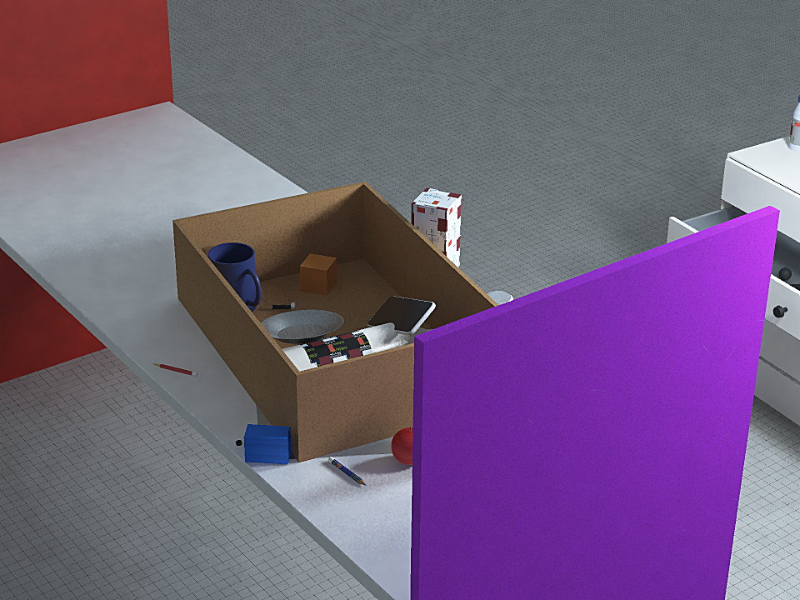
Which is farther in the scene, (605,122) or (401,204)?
(605,122)

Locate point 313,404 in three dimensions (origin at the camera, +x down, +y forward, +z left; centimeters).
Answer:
(16.9, 258.7, 13.9)

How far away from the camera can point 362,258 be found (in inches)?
127.41

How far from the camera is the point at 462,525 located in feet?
7.348

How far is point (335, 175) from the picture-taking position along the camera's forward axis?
5.057 meters

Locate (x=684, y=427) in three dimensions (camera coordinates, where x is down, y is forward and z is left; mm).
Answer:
(197, 2464, -437)

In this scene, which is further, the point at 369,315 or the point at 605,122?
the point at 605,122

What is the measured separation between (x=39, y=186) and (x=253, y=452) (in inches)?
46.20

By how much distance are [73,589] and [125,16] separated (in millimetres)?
1349

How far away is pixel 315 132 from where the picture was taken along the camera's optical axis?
5343mm

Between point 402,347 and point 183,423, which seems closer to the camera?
point 402,347

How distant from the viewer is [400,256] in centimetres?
306.4

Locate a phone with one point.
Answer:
[402,314]

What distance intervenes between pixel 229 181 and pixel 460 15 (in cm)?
299.3

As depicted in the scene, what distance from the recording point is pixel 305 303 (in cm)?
307.7

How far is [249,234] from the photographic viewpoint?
309.1cm

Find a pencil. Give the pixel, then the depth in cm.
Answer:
[346, 471], 259.7 cm

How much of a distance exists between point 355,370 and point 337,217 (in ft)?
2.087

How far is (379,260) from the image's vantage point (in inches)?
124.55
